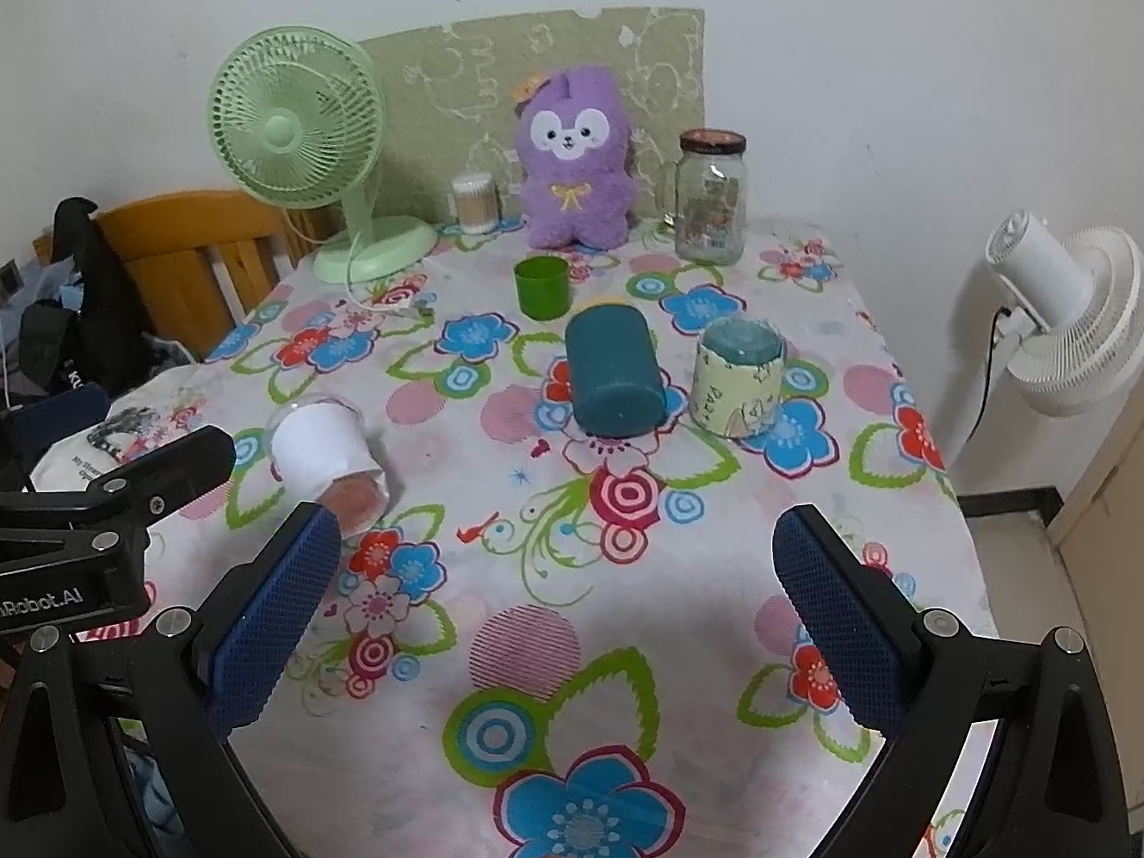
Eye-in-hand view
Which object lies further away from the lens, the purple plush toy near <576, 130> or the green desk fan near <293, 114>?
The purple plush toy.

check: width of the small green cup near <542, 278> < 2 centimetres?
No.

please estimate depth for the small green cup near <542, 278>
About 51.9 centimetres.

